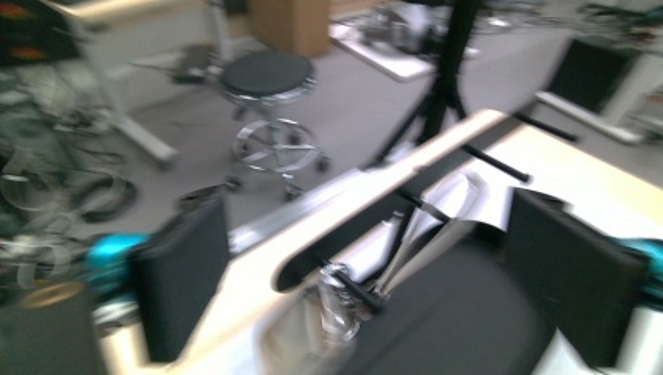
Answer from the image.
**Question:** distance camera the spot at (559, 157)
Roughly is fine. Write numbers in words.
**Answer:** Fifty-five centimetres

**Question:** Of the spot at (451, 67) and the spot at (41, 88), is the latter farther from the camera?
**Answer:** Yes

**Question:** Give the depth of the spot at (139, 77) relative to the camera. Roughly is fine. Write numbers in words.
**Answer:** One hundred ninety-nine centimetres

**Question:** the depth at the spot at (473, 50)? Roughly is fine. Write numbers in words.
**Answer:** Two hundred forty centimetres

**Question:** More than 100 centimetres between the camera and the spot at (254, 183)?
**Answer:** Yes

